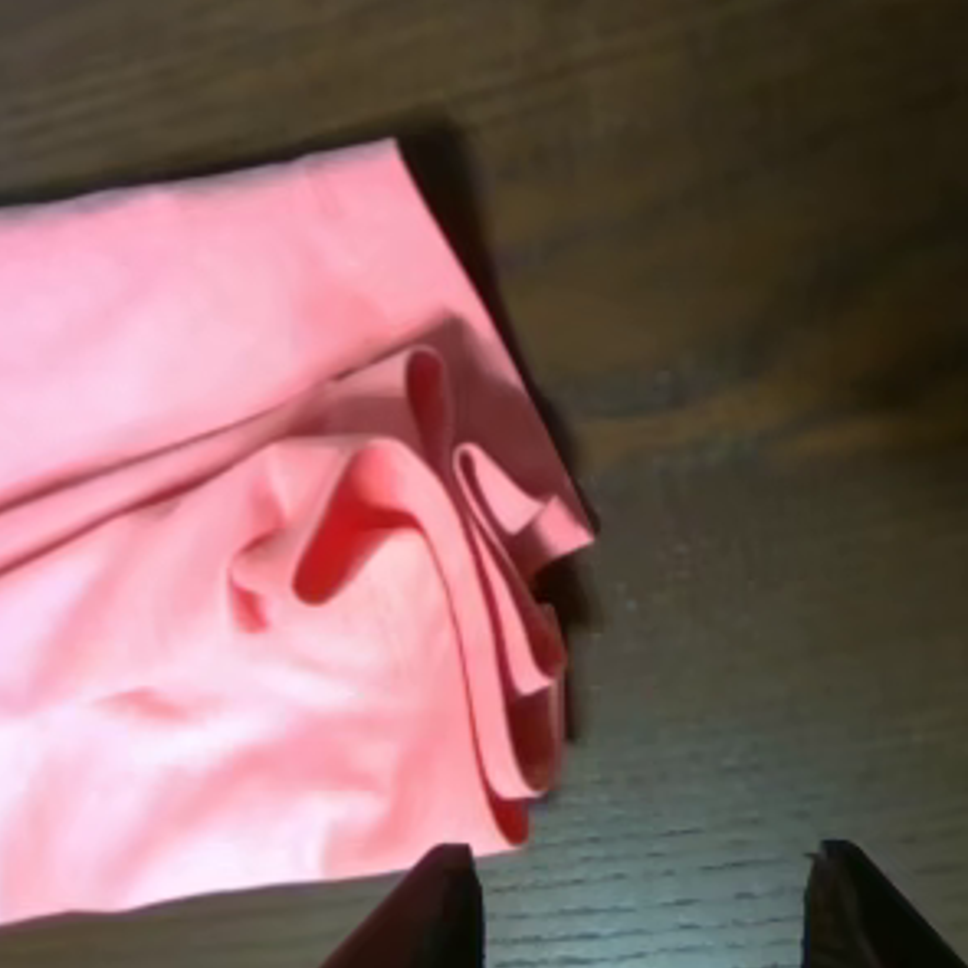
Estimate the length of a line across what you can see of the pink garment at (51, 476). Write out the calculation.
True size ≈ 15.0 cm
Edge pixels: (10, 210), (119, 906)
Size in pixels = √((119 - 10)² + (906 - 210)²) = 704 px
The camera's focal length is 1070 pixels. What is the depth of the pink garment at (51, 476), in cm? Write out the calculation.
Depth = focal length × true size / size in pixels = 1070 × 15.0 / 704 = 22.8 cm
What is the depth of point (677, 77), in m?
0.21
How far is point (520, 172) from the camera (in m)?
0.21
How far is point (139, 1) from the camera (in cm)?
23.4
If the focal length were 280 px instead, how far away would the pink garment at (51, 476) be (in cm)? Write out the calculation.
Depth = focal length × true size / size in pixels = 280 × 15.0 / 704 = 6.0 cm
